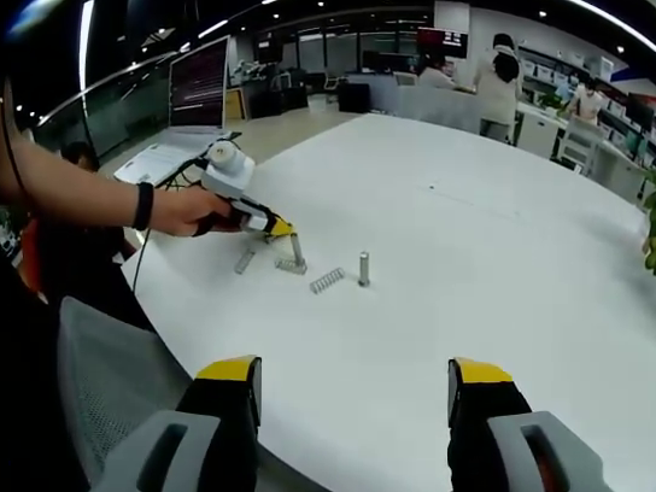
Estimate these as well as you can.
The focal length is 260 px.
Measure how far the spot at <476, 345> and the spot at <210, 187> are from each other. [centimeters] Approximately 41.7 centimeters.
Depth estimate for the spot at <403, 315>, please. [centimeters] The camera is 31.6 centimeters from the spot at <403, 315>.
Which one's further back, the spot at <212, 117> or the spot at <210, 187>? The more distant is the spot at <212, 117>.
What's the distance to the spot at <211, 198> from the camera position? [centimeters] Somewhere near 33.5 centimeters.
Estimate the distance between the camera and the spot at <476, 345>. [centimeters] The camera is 26.5 centimeters from the spot at <476, 345>.
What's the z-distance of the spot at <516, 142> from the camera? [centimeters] 203.0 centimeters, roughly.
